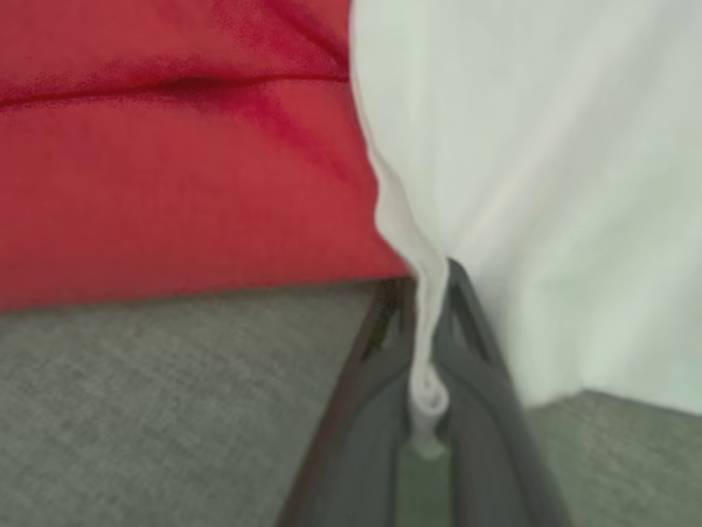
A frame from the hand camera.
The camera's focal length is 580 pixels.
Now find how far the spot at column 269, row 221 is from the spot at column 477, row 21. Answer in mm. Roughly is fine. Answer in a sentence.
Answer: The estimated distance from the spot at column 269, row 221 to the spot at column 477, row 21 is 51 millimeters.
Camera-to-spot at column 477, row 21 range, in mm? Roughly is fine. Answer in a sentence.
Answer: Measured from the camera, the spot at column 477, row 21 is 99 millimeters away.
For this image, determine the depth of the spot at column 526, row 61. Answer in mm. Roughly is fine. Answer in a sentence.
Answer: The spot at column 526, row 61 has a depth from the camera of 97 millimeters.
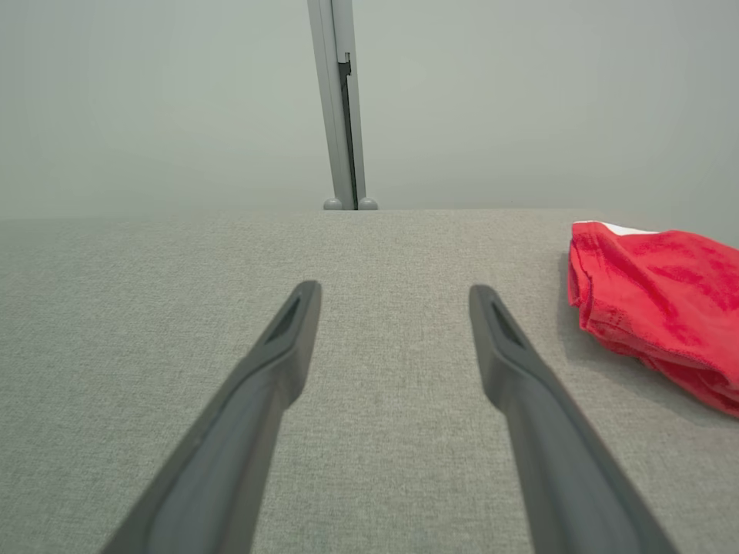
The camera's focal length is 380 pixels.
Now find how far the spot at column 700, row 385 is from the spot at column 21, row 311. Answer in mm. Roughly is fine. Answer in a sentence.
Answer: The estimated distance from the spot at column 700, row 385 to the spot at column 21, row 311 is 516 millimeters.
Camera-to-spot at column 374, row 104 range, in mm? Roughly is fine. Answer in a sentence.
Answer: Measured from the camera, the spot at column 374, row 104 is 640 millimeters away.
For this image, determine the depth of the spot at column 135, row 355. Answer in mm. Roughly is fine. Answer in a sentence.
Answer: The spot at column 135, row 355 has a depth from the camera of 280 millimeters.
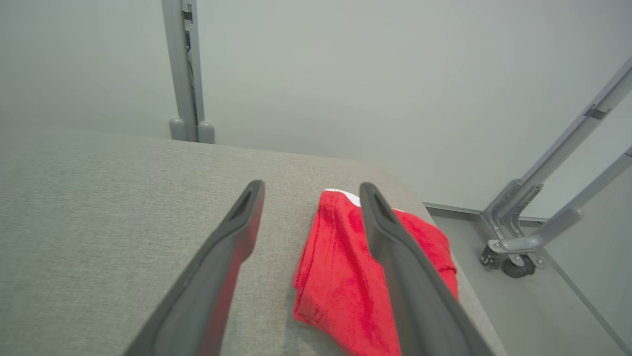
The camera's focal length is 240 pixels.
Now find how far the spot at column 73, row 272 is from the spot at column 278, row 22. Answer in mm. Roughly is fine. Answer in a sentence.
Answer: The estimated distance from the spot at column 73, row 272 to the spot at column 278, row 22 is 503 millimeters.
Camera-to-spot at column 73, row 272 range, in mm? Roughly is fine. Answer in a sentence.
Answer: Measured from the camera, the spot at column 73, row 272 is 182 millimeters away.
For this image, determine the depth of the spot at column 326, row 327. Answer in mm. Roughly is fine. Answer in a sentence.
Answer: The spot at column 326, row 327 has a depth from the camera of 158 millimeters.
